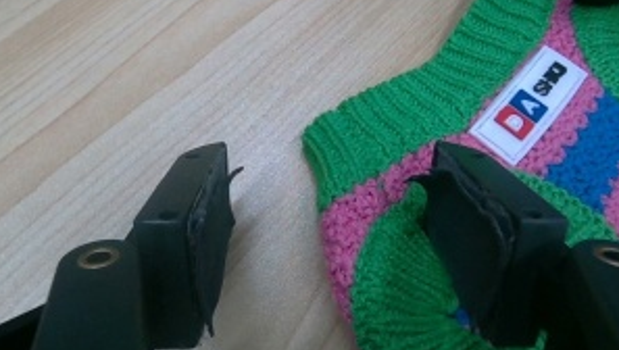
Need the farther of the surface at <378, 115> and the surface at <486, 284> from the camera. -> For the surface at <378, 115> versus the surface at <486, 284>, the deeper object is the surface at <378, 115>.
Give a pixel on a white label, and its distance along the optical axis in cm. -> <532, 105>, 12.0cm
